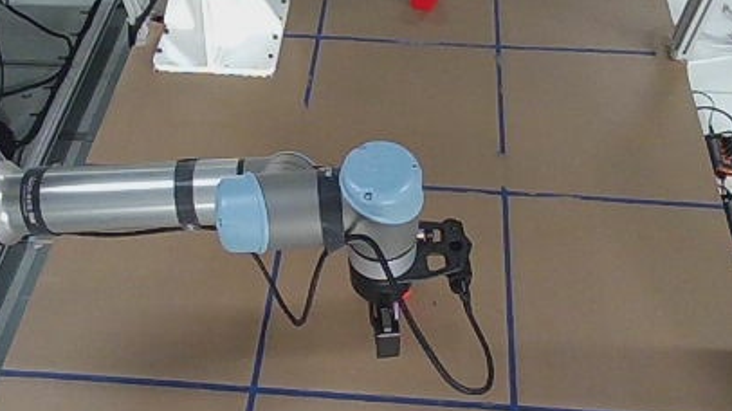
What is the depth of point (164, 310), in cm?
110.2
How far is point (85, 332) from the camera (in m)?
1.08
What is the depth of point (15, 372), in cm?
104.1
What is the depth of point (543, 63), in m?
1.44
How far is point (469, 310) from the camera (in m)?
1.10
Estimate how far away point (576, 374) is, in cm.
104.0
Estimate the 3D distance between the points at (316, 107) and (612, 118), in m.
0.60
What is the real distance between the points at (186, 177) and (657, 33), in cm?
118.1
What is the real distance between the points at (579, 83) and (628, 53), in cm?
15.4
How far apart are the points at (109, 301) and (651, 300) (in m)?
0.91
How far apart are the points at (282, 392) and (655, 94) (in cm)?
96.3
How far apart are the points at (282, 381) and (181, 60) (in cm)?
74.8
